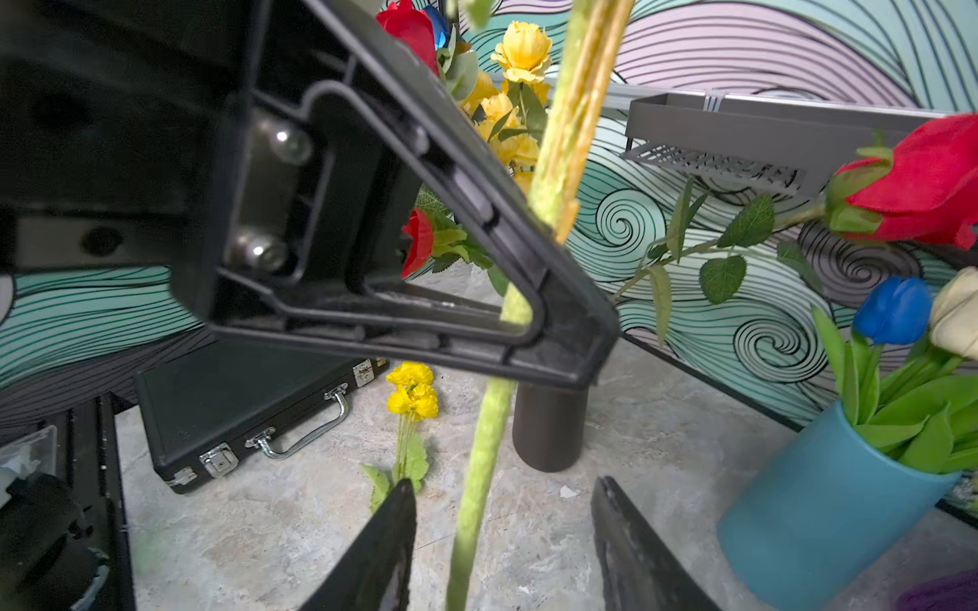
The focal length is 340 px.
Q1. Which way, up or down in the image, would the black vase have to slide to end up at the yellow bloom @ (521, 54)?
(A) up
(B) down
A1. (A) up

Q2. The gripper won't move. Which way, right or left in this image, does the black vase have to travel to get in line with it?
(A) left
(B) right
A2. (A) left

Q3. would the gripper's fingertips end up short of the black vase after going 0.18 m forward?
(A) Yes
(B) No
A3. (A) Yes

Q4. Relative to the yellow bloom, is the gripper on the right or the left in this photo?
(A) right
(B) left
A4. (B) left

